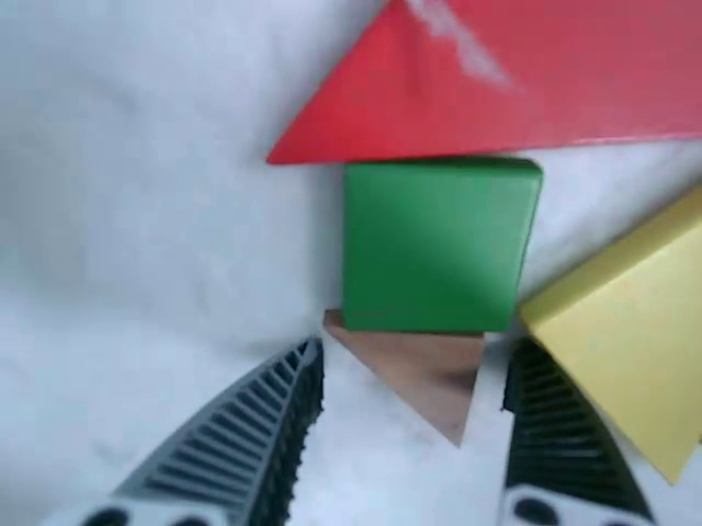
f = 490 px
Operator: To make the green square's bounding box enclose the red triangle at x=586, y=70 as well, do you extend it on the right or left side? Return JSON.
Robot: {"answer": "right"}
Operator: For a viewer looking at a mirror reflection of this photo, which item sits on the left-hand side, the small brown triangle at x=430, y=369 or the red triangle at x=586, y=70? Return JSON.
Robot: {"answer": "the red triangle"}
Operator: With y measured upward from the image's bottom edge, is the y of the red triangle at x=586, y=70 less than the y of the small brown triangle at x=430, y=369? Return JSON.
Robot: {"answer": "no"}
